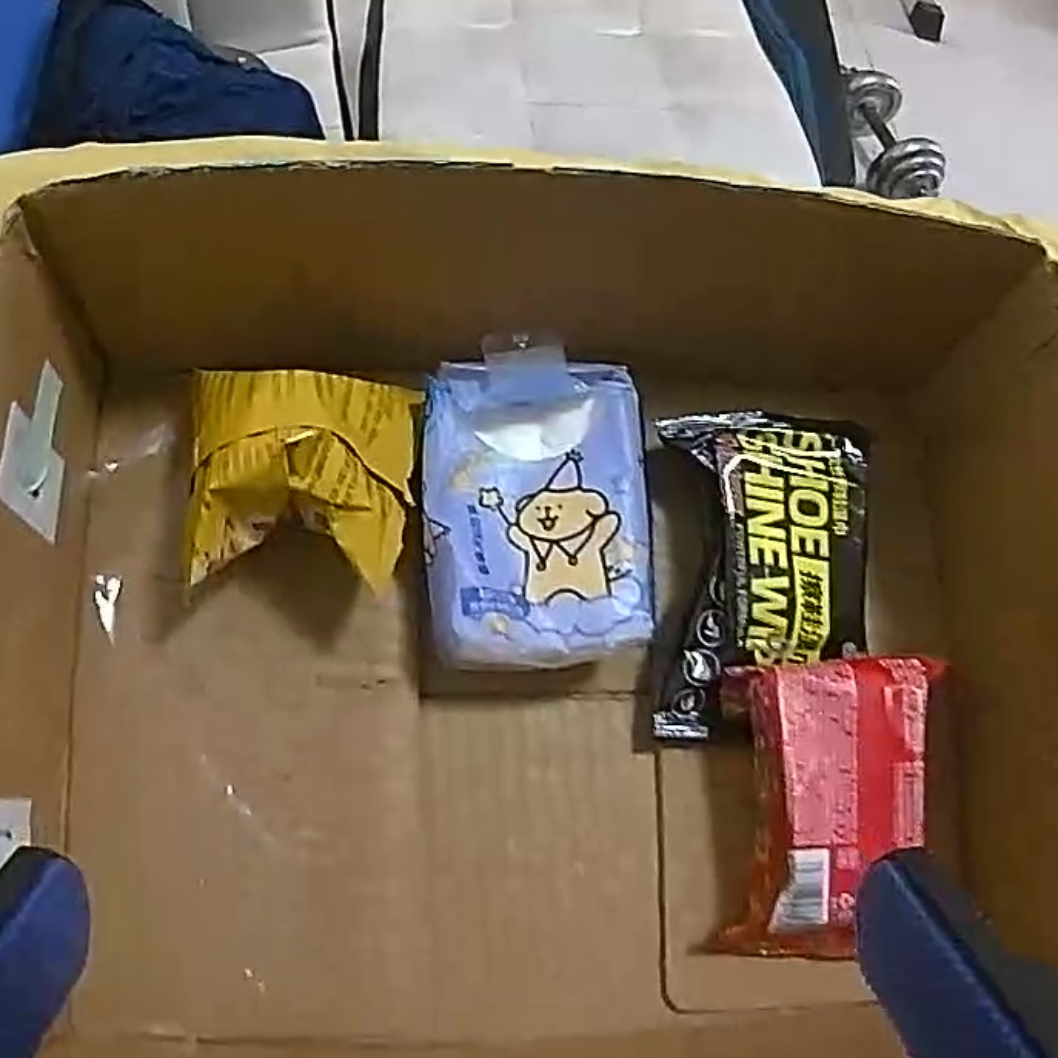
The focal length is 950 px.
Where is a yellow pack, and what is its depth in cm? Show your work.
Position in the image: (293, 488)
Edge pixels: (190, 476), (410, 484)
Size in the image = sqrt((410 - 190)^2 + (484 - 476)^2) = 220 px
Physical size ≈ 6.6 cm
Depth = focal length * physical size / size in the image = 950 * 6.6 / 220 = 28.5 cm
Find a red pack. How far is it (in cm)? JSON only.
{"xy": [837, 793], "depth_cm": 26.8}
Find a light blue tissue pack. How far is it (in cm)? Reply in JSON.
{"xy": [539, 516], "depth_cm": 29.5}
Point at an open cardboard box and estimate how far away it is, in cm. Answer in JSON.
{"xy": [31, 612], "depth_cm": 26.1}
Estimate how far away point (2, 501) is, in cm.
24.2
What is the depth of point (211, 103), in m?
0.692
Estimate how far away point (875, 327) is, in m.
0.301
